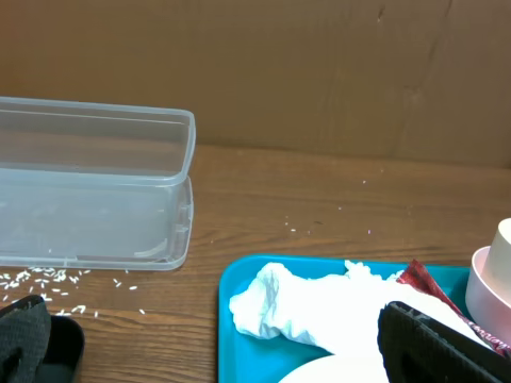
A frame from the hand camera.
- the tissue near 300,303 left-right offset: 6.5 cm right
